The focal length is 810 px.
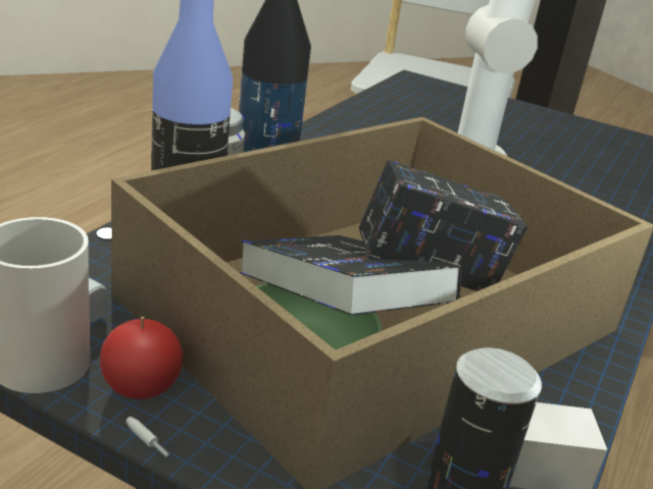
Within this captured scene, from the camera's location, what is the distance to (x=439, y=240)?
0.70 meters

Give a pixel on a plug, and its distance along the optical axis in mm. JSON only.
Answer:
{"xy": [146, 435], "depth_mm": 591}

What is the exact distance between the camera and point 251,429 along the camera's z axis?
61.6cm

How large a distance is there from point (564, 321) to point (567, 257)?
0.240ft

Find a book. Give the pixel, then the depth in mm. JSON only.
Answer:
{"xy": [349, 274], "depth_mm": 631}

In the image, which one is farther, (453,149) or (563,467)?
(453,149)

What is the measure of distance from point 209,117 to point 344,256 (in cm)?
18.8

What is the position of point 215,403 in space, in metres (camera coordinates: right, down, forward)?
(-0.089, 0.128, 0.643)

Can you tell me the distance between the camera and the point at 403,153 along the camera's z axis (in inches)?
37.08

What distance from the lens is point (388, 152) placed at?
923mm

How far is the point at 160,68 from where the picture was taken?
0.75 m

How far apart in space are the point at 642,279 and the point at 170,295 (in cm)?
54.8

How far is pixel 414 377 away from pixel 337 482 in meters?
0.10

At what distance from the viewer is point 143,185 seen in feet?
2.35

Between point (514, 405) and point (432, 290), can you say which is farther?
point (432, 290)

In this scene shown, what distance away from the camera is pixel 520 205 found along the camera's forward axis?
86.1cm

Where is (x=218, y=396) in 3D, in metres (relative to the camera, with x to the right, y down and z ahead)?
(-0.086, 0.122, 0.644)

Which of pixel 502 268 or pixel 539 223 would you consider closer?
pixel 502 268

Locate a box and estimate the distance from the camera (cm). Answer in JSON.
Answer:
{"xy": [441, 224], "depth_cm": 69.8}

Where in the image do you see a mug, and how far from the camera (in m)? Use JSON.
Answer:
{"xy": [29, 305], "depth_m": 0.586}

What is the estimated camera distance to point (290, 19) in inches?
34.41
